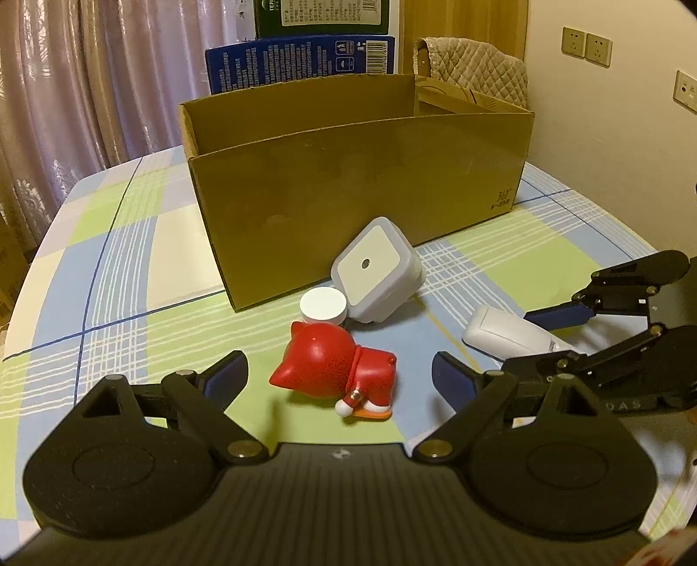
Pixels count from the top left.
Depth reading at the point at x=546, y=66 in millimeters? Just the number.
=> 696
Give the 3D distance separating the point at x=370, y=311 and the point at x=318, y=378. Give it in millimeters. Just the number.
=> 67
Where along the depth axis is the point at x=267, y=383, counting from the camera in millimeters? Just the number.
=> 201
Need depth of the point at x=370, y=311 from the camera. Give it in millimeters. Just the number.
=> 219
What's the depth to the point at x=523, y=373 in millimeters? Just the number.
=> 179
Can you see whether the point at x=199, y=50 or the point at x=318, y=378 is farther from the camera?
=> point at x=199, y=50
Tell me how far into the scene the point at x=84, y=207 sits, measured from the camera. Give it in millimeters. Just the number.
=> 397
